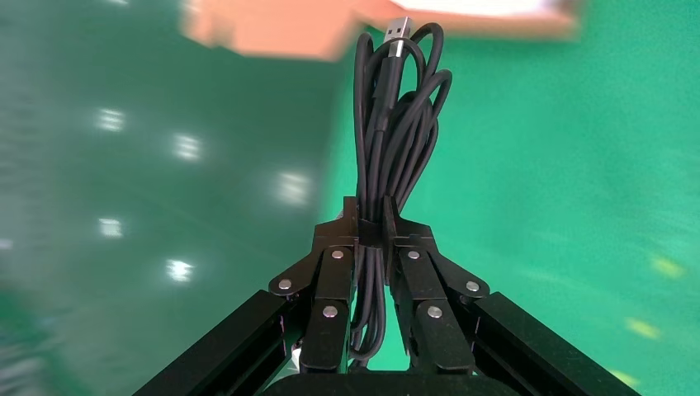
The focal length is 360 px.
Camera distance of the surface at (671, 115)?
0.282 meters
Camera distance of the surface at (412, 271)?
0.112 meters
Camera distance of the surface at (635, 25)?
0.282 meters
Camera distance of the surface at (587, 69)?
0.301 meters
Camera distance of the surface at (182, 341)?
0.628 meters
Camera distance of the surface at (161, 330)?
0.646 meters
